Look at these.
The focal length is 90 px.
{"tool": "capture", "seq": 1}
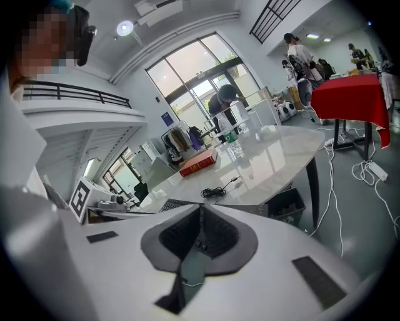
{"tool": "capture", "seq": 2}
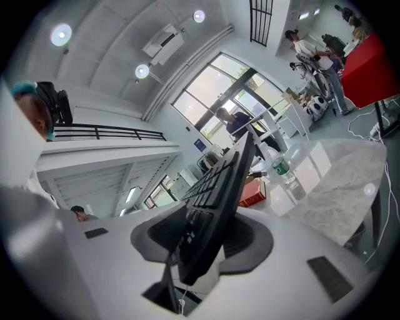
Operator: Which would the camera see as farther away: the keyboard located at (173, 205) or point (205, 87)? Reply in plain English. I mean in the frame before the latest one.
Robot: Point (205, 87), it's more distant.
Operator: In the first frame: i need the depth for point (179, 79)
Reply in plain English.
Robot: Point (179, 79) sits about 2.88 metres away.
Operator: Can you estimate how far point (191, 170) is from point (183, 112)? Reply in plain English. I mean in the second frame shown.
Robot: Just about 2.18 metres.
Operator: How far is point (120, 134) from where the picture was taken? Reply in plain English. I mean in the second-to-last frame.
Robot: Maybe 2.84 metres.
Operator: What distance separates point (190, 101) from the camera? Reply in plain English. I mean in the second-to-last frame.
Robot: 3.17 metres, roughly.
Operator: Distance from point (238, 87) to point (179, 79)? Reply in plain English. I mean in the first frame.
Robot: ~2.24 metres
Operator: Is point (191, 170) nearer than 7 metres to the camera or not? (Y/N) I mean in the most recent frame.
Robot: Y
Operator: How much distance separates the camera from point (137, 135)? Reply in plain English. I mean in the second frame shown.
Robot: It's roughly 2.43 metres from the lens.
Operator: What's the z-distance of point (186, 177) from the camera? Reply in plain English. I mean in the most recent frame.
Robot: About 3.25 metres from the camera.
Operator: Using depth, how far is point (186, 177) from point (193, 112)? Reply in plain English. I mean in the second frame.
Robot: Just about 2.33 metres.
